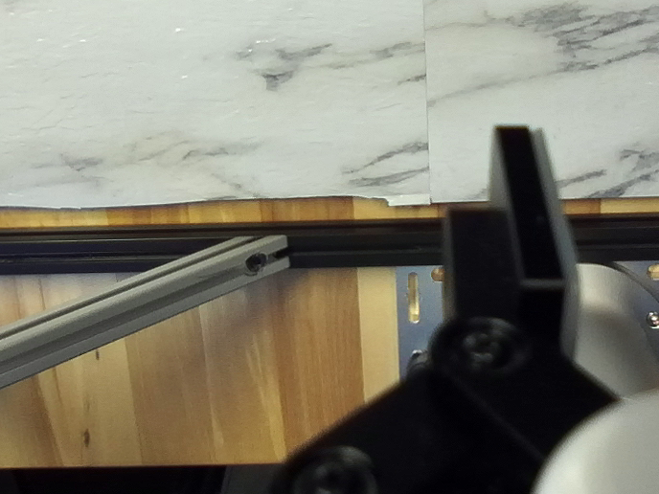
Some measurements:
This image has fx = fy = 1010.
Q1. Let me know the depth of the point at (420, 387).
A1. Roughly 0.108 meters from the viewpoint.

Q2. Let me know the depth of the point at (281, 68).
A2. Roughly 0.514 meters from the viewpoint.

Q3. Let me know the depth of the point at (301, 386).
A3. Roughly 0.602 meters from the viewpoint.

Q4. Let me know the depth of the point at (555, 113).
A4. Roughly 0.510 meters from the viewpoint.

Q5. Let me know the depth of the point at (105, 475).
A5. Roughly 1.126 meters from the viewpoint.

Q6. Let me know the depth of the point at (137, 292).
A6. Roughly 0.493 meters from the viewpoint.

